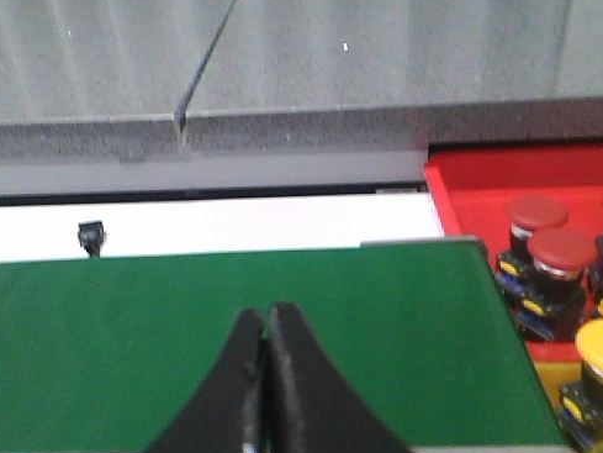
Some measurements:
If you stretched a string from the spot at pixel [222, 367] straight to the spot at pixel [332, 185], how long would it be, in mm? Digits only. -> 495
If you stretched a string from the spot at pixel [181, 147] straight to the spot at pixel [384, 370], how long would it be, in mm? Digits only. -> 305
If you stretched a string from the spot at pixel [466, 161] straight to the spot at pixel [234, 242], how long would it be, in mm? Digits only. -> 218
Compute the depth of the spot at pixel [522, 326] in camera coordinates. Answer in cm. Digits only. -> 40.7
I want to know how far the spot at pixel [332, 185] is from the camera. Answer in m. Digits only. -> 0.580
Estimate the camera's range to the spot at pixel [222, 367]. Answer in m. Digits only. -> 0.090
